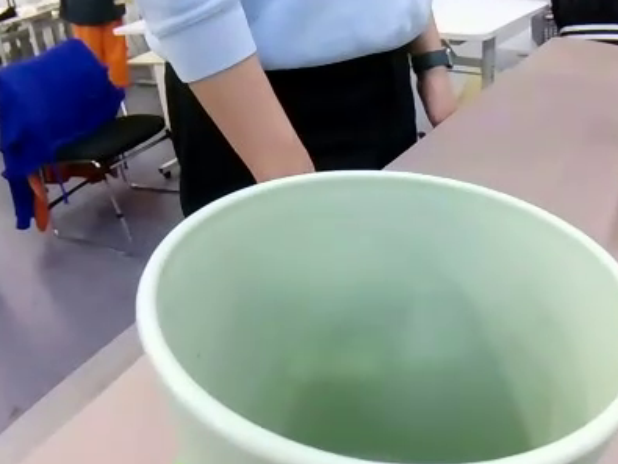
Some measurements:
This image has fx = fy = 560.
Query: the depth at pixel (x=385, y=283)? Reply in plain English.
Result: Maybe 14 cm.
Query: Please report the distance between the lens and pixel (x=427, y=285). Reply in plain English.
Result: The camera is 13 cm from pixel (x=427, y=285).
Query: Compare the depth of pixel (x=100, y=372) and pixel (x=574, y=161). Which is farther? Reply in plain English.
Result: That would be pixel (x=100, y=372).
Query: How far is pixel (x=385, y=283) located from pixel (x=247, y=239)? Reply in plain English.
Result: approx 4 cm
Query: Where along the depth axis is pixel (x=64, y=114), counting from the camera? Reply in plain English.
Result: Roughly 212 cm.
Query: How far from the camera would you say pixel (x=247, y=239) is? Reply in plain English.
Result: Looks like 12 cm.
